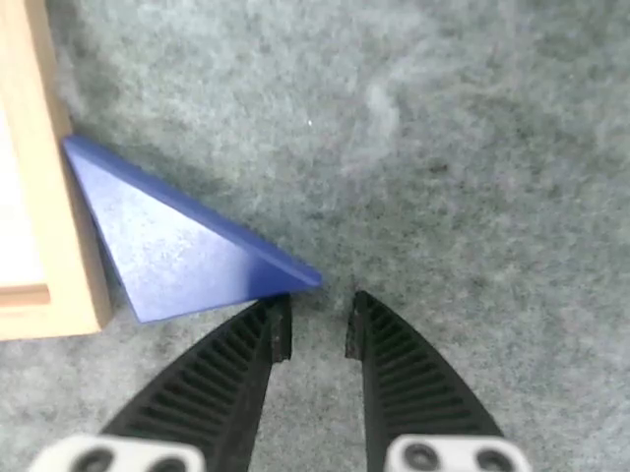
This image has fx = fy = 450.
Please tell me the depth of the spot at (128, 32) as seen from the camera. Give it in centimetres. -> approximately 10.5 cm
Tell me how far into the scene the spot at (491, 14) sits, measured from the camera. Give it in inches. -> approximately 4.0 in
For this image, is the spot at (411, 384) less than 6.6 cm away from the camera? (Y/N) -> N
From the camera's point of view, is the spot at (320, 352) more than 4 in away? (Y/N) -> Y
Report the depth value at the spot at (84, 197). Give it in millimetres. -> approximately 109 mm
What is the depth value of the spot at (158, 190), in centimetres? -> approximately 10.6 cm
